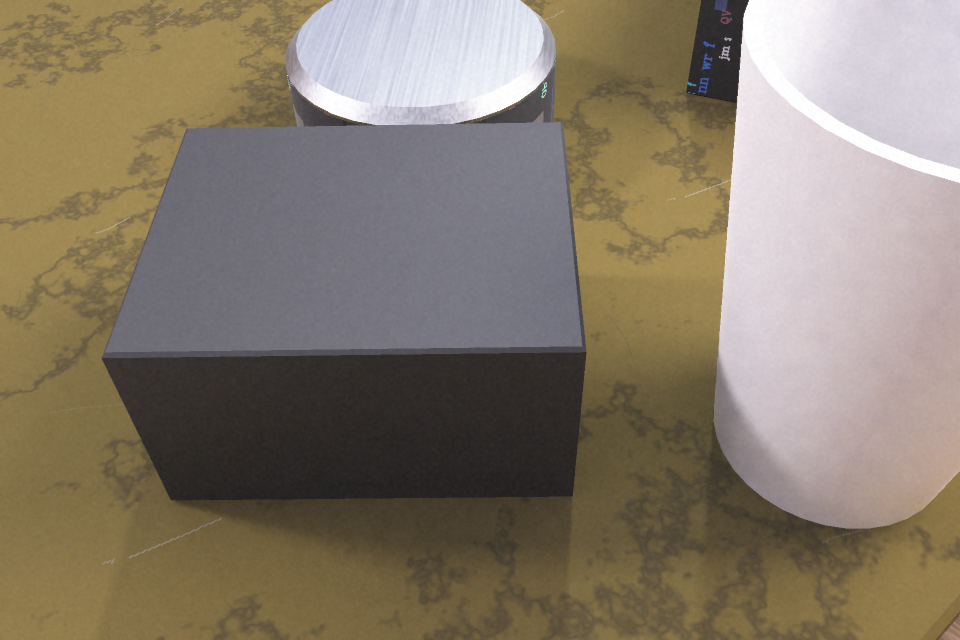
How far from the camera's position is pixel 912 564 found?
20.1 cm

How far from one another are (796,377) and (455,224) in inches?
3.04

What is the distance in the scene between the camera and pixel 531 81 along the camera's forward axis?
0.275 meters

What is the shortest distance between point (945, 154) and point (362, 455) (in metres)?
0.141

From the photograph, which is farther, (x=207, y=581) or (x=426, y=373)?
(x=207, y=581)

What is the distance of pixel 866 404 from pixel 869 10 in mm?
78

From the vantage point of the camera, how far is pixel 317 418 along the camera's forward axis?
0.192 meters

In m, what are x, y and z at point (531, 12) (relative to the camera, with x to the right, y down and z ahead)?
(0.017, -0.099, 0.298)

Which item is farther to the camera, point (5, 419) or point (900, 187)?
point (5, 419)

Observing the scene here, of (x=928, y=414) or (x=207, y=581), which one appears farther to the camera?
(x=207, y=581)

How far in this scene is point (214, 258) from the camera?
0.643 ft

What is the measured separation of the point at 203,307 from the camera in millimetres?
186

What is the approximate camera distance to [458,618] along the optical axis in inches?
7.68

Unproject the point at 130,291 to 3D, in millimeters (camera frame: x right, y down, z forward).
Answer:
(-72, -6, 190)

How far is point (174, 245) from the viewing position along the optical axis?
199 mm

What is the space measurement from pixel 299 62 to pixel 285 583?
0.515ft

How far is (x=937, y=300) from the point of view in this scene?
144 millimetres
